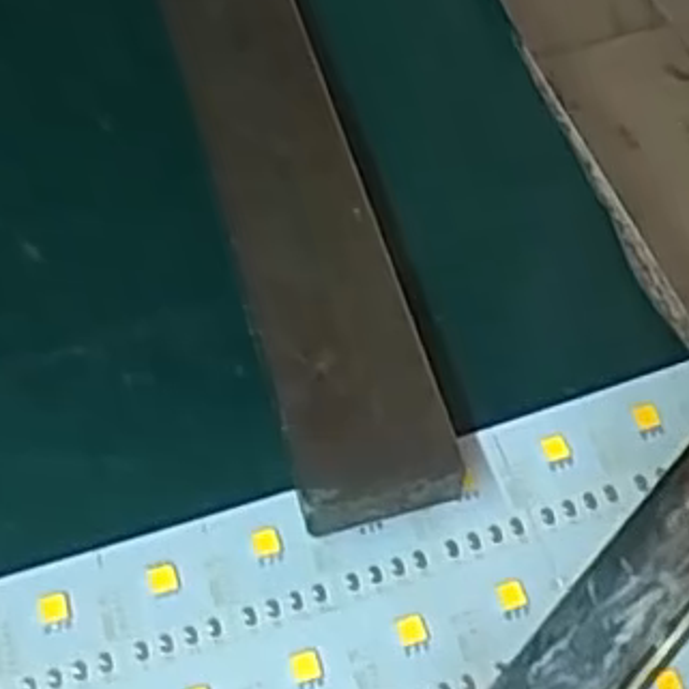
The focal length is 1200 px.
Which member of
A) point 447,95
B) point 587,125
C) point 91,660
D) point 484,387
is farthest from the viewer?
point 587,125

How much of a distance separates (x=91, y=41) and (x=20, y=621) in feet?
0.445

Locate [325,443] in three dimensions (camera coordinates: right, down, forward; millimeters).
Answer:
(-3, 17, 214)

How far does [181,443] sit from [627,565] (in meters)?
0.102

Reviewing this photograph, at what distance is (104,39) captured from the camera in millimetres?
279

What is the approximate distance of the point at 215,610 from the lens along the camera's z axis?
21.6 centimetres

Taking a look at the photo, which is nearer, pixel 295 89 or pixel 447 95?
pixel 295 89

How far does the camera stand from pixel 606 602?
6.17 inches

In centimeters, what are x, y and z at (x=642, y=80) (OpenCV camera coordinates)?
(34.4, -30.5, 136.8)

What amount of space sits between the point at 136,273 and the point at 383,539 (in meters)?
0.076

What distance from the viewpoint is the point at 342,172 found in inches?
9.64

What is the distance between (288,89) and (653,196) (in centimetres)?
108.1

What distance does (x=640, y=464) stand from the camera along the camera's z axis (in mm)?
229

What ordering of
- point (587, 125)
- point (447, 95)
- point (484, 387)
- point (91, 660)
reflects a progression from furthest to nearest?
point (587, 125)
point (447, 95)
point (484, 387)
point (91, 660)

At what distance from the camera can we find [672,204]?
127.1 centimetres

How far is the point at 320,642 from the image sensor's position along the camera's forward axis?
21.4cm

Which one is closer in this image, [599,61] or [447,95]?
[447,95]

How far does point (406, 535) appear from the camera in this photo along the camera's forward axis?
8.80 inches

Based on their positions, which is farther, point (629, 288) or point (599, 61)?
point (599, 61)

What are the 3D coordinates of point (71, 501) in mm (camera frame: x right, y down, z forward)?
(-50, 29, 225)

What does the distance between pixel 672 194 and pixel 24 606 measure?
1160mm

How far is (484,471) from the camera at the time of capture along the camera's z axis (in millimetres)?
230
